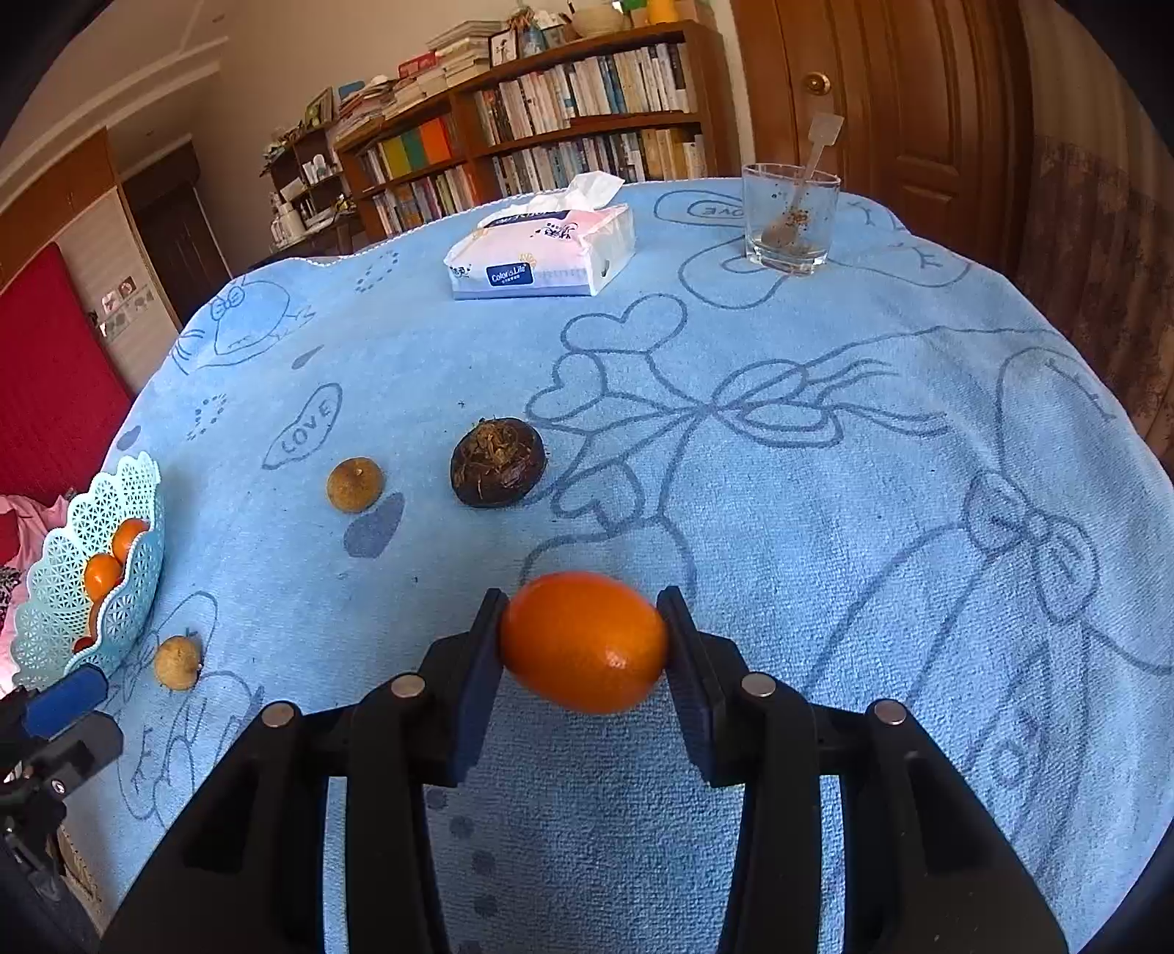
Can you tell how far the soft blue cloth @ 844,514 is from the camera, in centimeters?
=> I'd estimate 14.3 centimeters.
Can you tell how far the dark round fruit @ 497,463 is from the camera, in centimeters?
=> I'd estimate 17.1 centimeters.
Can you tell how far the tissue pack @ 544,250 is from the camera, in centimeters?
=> I'd estimate 27.4 centimeters.
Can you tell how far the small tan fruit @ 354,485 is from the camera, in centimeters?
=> I'd estimate 18.8 centimeters.
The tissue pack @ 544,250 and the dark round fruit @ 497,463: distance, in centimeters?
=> About 18.1 centimeters.
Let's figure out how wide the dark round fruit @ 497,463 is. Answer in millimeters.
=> Around 39 millimeters across.
